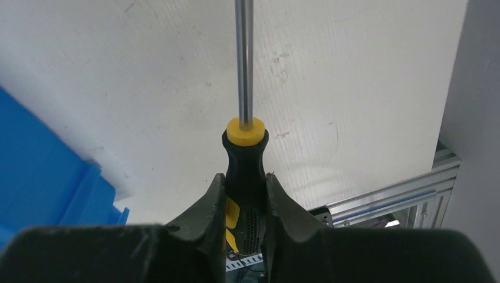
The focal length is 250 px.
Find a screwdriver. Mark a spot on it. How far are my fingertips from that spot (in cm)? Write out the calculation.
Where the fingertips would meet: pixel (248, 174), depth ≈ 14.9 cm
Screwdriver: pixel (245, 135), depth ≈ 11.1 cm
Forward = object depth - fingertip depth = 11.1 - 14.9 = -3.8 cm
Right of the fingertips ≈ -0.1 cm
Down from the fingertips ≈ -2.1 cm
Straight-line distance = sqrt(forward^2 + right^2 + down^2) = sqrt((-3.8)^2 + (-0.1)^2 + (-2.1)^2) = 4.3 cm
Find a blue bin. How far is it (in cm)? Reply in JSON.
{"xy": [56, 193], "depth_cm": 23.7}
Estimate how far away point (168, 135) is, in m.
0.284
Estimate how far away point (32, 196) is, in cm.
21.4
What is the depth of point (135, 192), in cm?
33.2
